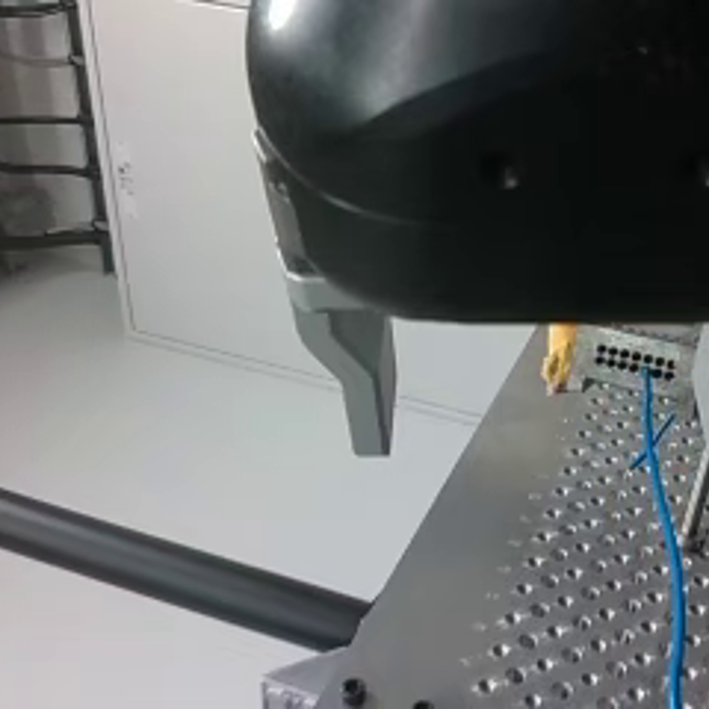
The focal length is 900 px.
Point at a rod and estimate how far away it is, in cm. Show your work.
Position in the image: (264, 601)
Endpoints: (90, 577), (106, 523)
Apparent span = √((106 − 90)² + (577 − 523)²) = 56 px
Actual span ≈ 2.8 cm
Distance from the camera = focal length × actual span ÷ apparent span = 900 × 2.8 ÷ 56 = 45.0 cm
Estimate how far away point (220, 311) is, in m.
1.794
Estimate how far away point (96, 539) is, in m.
0.469
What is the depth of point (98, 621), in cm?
128.7
